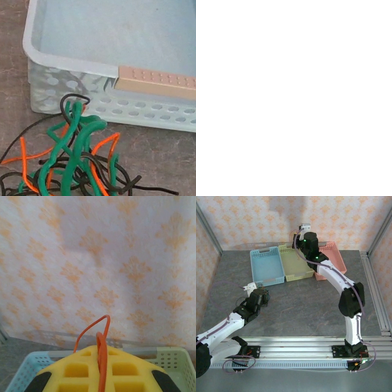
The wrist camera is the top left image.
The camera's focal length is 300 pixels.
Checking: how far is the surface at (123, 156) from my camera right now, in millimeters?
260 millimeters, roughly.
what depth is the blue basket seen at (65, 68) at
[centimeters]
About 19 centimeters.
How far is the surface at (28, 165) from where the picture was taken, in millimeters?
It's 233 millimeters away.
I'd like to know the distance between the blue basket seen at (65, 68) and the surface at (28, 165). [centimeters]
About 9 centimeters apart.
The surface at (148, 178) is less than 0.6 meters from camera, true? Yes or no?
yes
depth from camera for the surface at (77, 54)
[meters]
Roughly 0.31 meters from the viewpoint.
